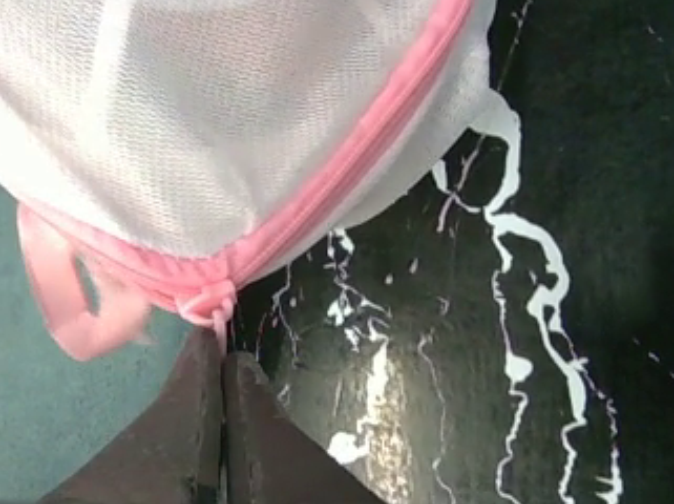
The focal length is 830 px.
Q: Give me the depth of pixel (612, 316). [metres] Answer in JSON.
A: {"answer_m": 0.217}
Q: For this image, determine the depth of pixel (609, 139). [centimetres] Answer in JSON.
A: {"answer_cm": 21.9}
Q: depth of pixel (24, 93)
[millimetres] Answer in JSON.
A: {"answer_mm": 133}
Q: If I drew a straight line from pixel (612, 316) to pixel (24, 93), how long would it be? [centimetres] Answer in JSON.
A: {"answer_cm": 15.3}
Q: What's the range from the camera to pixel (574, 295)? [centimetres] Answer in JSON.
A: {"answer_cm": 22.1}
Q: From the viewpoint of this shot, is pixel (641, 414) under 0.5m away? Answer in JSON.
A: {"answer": true}
